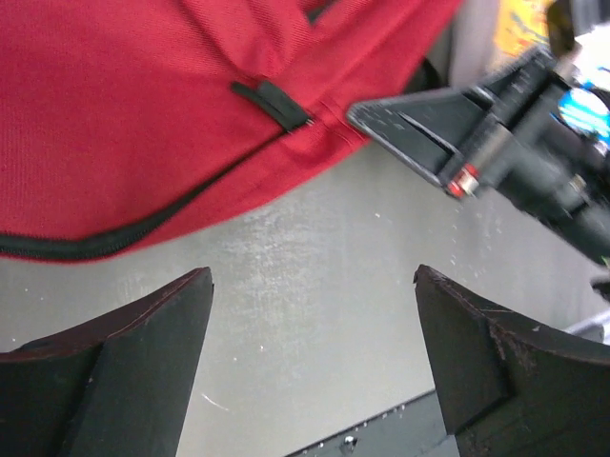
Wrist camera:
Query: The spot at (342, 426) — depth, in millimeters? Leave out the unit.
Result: 333
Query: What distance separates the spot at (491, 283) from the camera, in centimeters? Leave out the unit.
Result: 41.1
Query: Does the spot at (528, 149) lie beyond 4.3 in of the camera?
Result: yep
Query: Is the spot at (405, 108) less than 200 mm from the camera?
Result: nope
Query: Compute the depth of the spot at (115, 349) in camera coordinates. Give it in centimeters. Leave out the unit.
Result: 7.8
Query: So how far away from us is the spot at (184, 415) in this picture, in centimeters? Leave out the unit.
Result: 11.9
